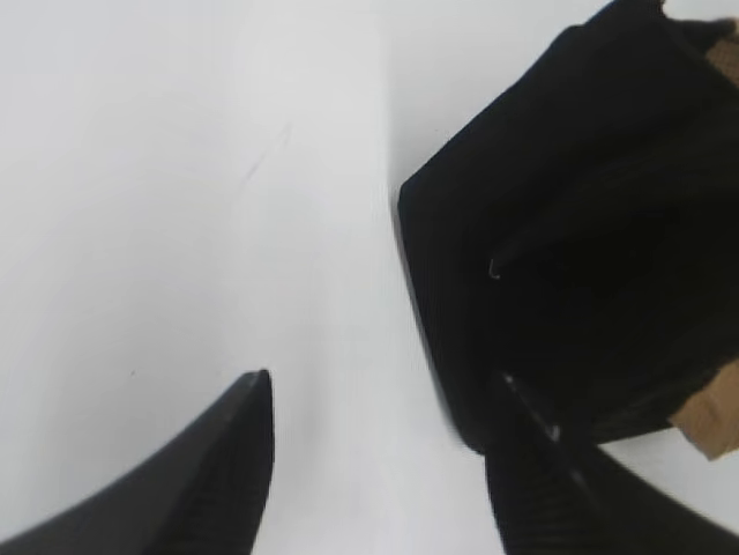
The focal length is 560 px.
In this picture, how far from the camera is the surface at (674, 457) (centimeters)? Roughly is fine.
From the viewpoint of this photo, the surface at (674, 457) is 32 cm away.
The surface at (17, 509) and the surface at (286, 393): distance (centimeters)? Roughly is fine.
The real-world distance between the surface at (17, 509) and the surface at (286, 393) is approximately 13 cm.
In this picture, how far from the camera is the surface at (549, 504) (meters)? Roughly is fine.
The camera is separated from the surface at (549, 504) by 0.08 m.
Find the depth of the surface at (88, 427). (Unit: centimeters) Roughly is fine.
The range from the camera to the surface at (88, 427) is 27 cm.
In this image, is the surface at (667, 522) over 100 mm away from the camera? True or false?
false
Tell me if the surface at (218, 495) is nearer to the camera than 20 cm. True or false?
true
